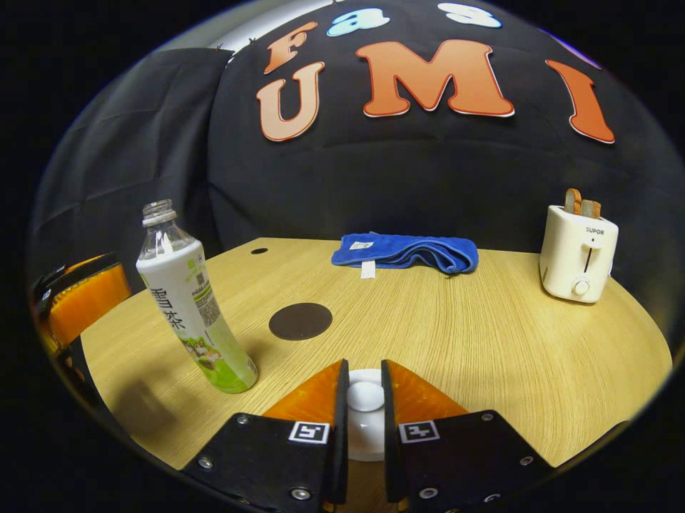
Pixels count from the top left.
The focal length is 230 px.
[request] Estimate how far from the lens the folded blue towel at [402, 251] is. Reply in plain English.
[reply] Roughly 480 millimetres.
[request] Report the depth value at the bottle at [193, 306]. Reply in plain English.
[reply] Maybe 142 millimetres.
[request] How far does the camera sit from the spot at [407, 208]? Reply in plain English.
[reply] About 554 millimetres from the camera.
